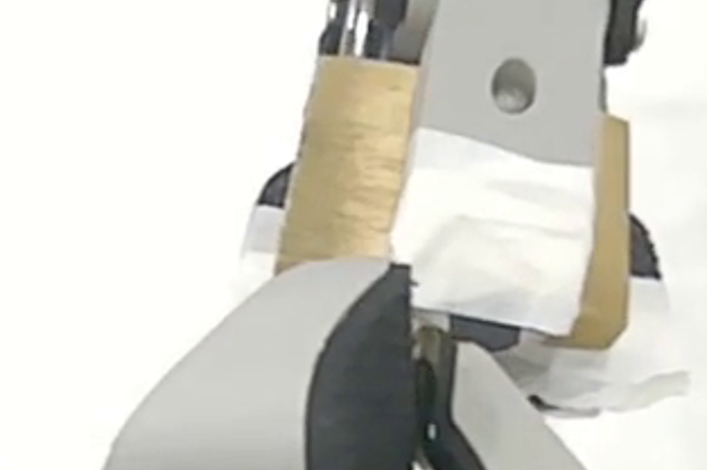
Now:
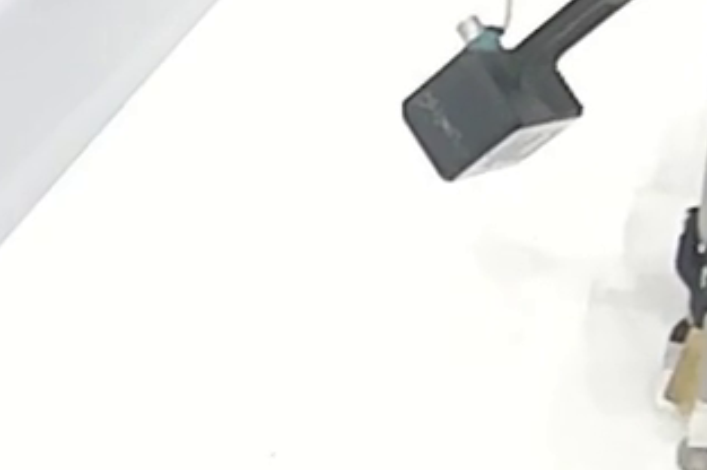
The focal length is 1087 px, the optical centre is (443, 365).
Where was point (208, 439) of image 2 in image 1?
out of view
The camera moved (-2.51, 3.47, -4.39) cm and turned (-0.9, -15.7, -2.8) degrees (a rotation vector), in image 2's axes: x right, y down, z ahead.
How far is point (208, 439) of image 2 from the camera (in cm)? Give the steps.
Match in image 1: out of view, so can't triangulate
Estimated depth ≈ 43.5 cm
